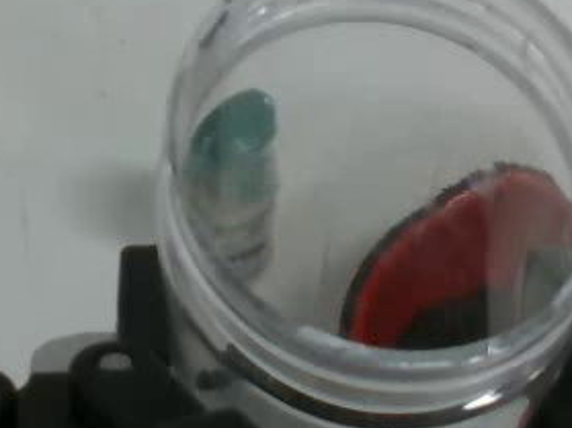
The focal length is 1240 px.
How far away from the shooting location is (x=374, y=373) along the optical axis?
0.158 meters

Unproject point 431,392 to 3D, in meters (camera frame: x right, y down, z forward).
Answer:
(0.018, 0.022, 0.160)

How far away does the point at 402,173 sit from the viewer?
0.631ft

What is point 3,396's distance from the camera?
14.0cm

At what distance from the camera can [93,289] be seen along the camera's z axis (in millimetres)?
532

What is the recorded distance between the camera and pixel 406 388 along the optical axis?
0.159 metres

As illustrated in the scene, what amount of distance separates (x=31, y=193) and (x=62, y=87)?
0.189 ft

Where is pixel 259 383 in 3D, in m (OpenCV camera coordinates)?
(-0.004, 0.022, 0.162)

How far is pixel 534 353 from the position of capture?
0.533 feet

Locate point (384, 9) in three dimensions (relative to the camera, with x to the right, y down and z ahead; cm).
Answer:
(1.4, -3.0, 18.5)

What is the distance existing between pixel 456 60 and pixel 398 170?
0.019 m

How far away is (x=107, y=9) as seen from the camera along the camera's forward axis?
0.596 metres

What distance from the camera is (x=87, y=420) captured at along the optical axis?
5.53 inches

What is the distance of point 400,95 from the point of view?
0.189m
